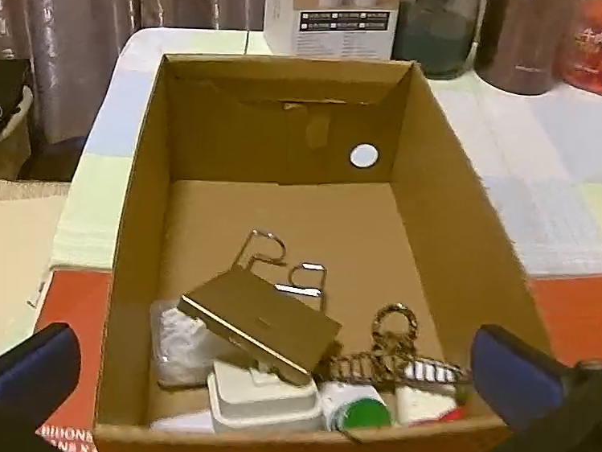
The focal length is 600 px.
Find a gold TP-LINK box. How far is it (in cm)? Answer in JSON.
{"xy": [265, 322], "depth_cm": 35.2}
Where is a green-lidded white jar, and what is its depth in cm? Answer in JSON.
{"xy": [357, 406], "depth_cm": 32.4}
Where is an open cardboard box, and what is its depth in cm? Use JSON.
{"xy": [440, 156], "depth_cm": 42.7}
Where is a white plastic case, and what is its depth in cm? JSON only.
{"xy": [265, 401], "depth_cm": 31.5}
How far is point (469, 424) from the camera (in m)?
0.22
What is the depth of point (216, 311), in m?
0.34
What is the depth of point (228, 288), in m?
0.37
